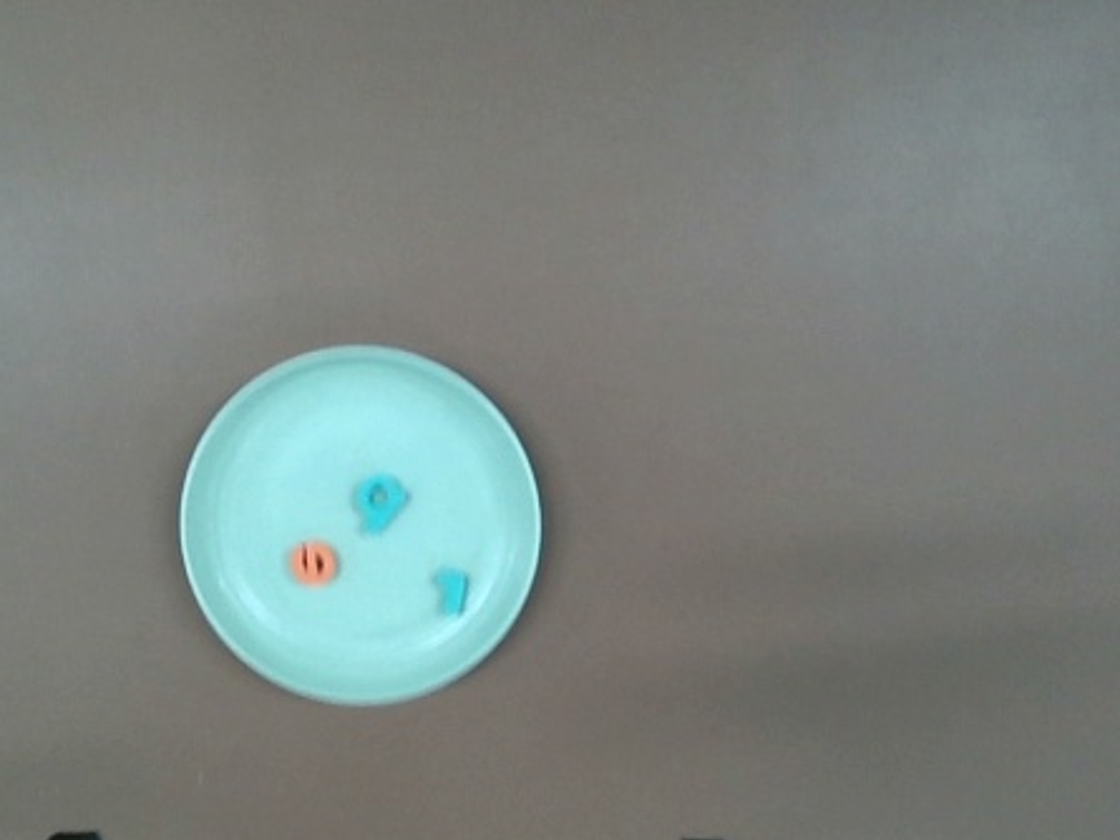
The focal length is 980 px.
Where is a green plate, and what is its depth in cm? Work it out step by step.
Pixel: (303, 458)
Opposite edges: (182, 525), (539, 525)
Size in the image = 539 - 182 = 357 px
Real size ≈ 19.8 cm
Distance from the camera = focal length · real size / size in the image = 980 · 19.8 / 357 = 54.4 cm
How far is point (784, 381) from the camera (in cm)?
55.5
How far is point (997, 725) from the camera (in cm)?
58.8
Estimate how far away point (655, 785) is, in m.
0.589
